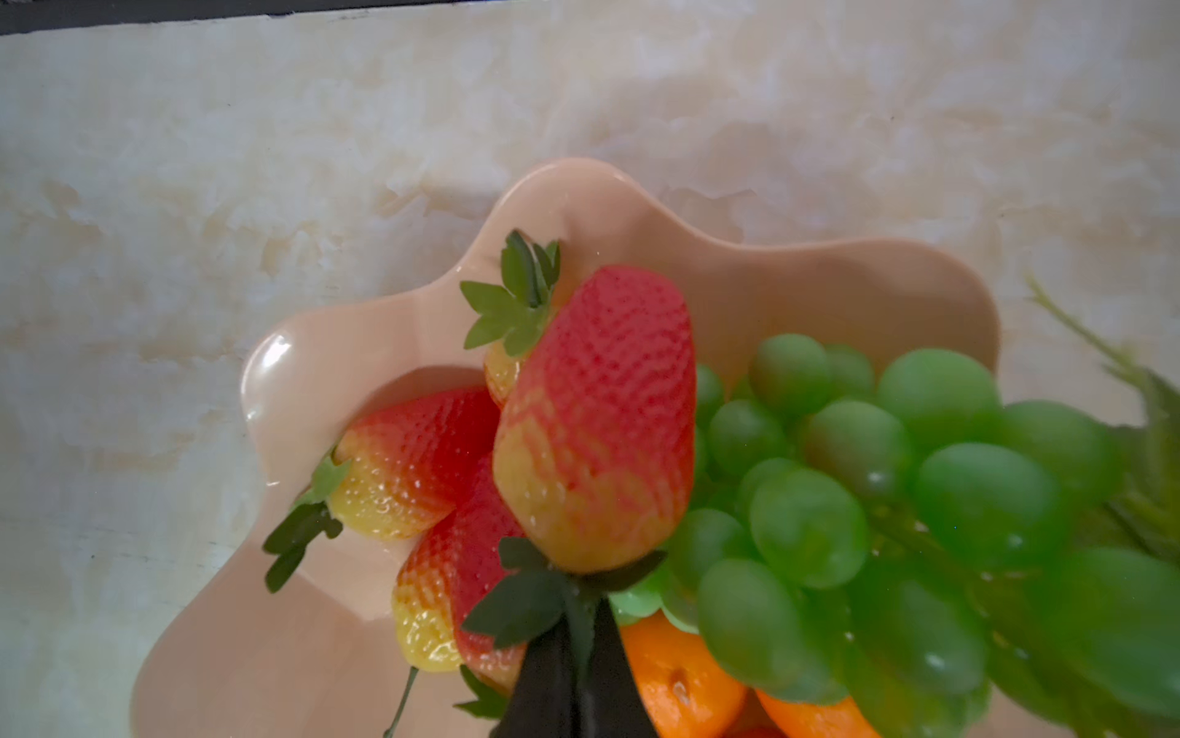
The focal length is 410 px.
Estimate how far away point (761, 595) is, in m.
0.072
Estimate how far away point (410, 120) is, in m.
0.204
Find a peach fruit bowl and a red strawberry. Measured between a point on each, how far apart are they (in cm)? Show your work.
Peach fruit bowl: pixel (264, 665), depth ~ 13.1 cm
Red strawberry: pixel (592, 459), depth ~ 7.1 cm
Gap across the image ~ 12.6 cm
Depth gap = 13.1 - 7.1 = 6.0 cm
Distance = sqrt(gap across the image**2 + depth gap**2) = sqrt(12.6**2 + 6.0**2) = 14.0 cm
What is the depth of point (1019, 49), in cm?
17.0
